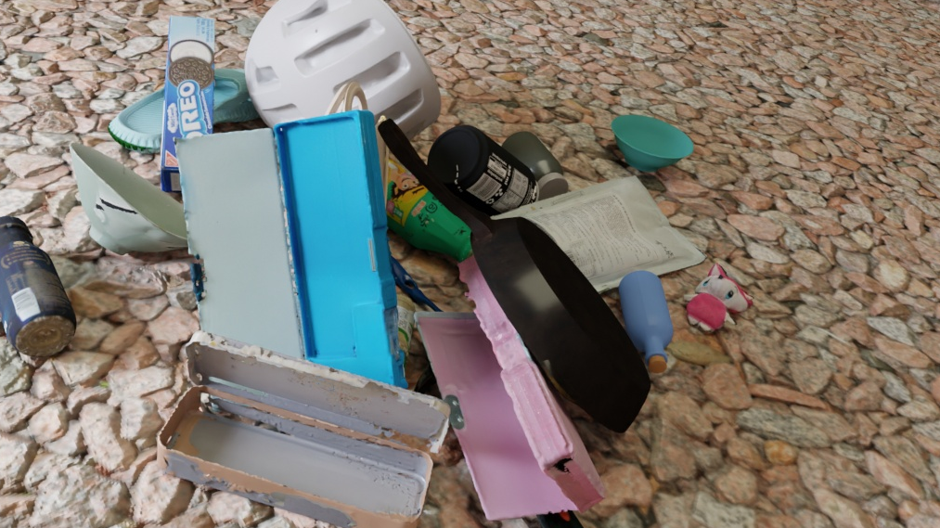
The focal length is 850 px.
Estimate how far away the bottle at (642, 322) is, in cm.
89.8
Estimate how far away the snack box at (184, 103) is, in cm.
100.7
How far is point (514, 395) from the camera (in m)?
0.684
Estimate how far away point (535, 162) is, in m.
1.082
